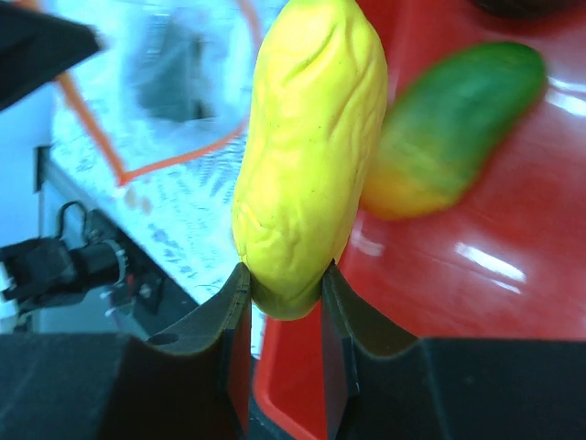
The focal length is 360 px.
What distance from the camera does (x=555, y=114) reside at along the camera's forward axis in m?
0.198

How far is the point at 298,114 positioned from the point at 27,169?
748 millimetres

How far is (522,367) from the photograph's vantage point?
1.25 inches

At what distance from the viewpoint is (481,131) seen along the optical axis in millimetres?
184

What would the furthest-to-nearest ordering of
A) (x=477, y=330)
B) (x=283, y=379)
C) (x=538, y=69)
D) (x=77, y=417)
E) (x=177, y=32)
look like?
(x=177, y=32), (x=283, y=379), (x=477, y=330), (x=538, y=69), (x=77, y=417)

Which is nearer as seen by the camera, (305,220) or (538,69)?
(305,220)

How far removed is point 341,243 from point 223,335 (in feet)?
0.222

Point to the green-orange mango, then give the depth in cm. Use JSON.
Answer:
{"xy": [449, 128], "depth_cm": 18.2}

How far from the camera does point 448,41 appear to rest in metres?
0.226

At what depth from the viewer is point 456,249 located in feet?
0.795

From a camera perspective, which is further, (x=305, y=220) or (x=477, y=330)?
(x=477, y=330)

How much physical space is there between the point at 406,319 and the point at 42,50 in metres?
0.293

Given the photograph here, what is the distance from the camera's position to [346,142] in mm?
108

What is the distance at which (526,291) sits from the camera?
0.721ft

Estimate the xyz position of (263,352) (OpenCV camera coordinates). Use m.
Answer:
(-0.022, 0.093, 0.261)

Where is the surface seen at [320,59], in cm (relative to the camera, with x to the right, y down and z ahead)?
(0.7, -4.5, 9.7)

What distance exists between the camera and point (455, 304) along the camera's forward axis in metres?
0.248

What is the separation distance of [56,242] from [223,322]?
45.4cm
